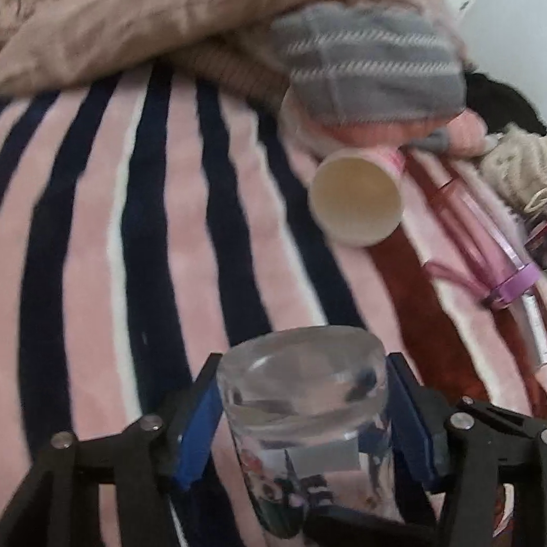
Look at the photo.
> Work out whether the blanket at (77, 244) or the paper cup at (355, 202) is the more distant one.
The paper cup is further.
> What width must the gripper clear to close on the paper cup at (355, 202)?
Close to 8.0 centimeters.
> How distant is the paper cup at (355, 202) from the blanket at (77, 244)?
Somewhere around 22.0 centimeters.
